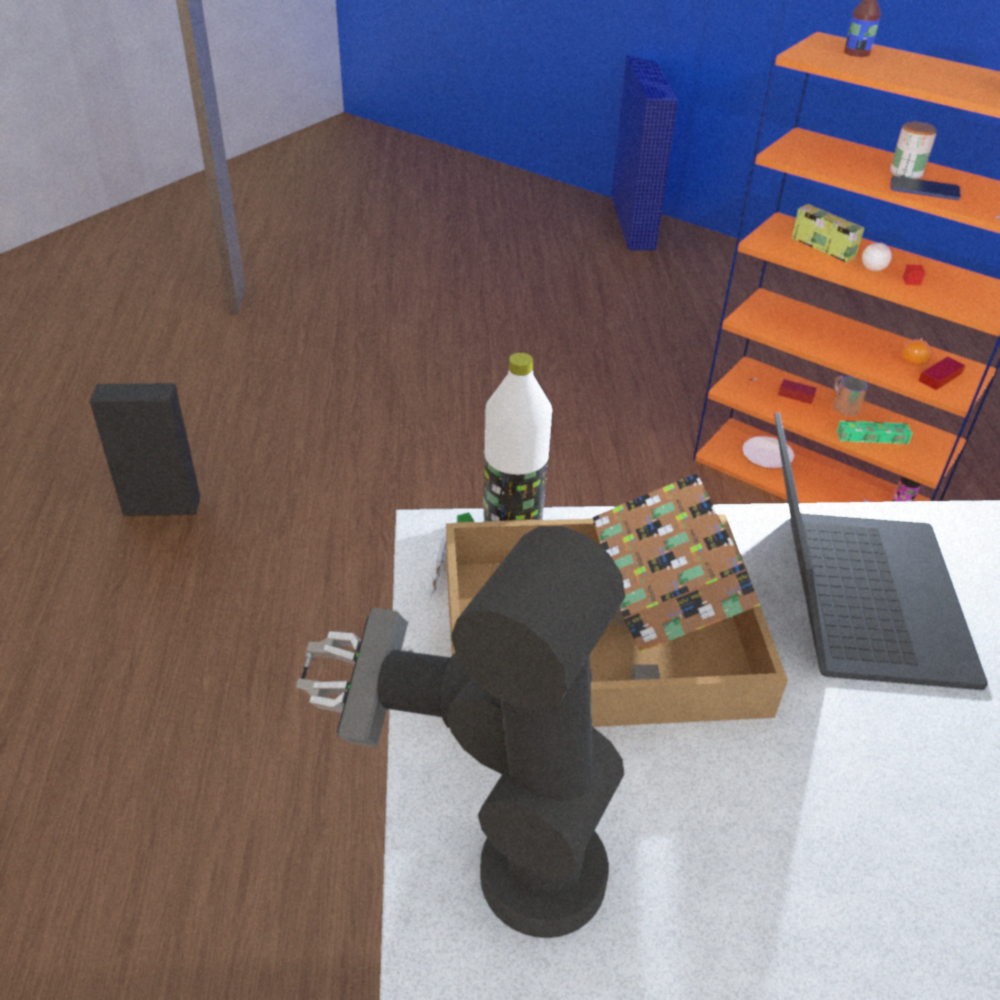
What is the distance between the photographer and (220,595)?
8.297 feet

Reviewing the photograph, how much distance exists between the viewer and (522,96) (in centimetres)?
434.4

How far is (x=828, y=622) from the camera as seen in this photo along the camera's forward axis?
136.6 centimetres

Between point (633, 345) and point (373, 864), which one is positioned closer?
point (373, 864)

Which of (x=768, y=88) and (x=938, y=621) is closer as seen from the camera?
(x=938, y=621)

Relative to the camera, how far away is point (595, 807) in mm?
947

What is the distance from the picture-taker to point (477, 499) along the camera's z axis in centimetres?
283.3

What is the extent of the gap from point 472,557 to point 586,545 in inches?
24.41

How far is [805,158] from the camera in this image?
238.8cm

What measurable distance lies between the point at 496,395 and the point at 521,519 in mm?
194

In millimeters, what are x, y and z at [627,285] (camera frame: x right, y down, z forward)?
(480, -807, 3776)

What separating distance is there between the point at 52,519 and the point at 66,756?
0.80m

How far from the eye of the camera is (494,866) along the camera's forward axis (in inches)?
41.76

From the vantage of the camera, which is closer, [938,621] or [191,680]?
[938,621]

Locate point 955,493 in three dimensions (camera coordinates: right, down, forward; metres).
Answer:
(1.322, -0.019, 2.915)

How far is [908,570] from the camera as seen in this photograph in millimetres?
1447

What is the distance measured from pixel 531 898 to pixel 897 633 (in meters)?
0.64
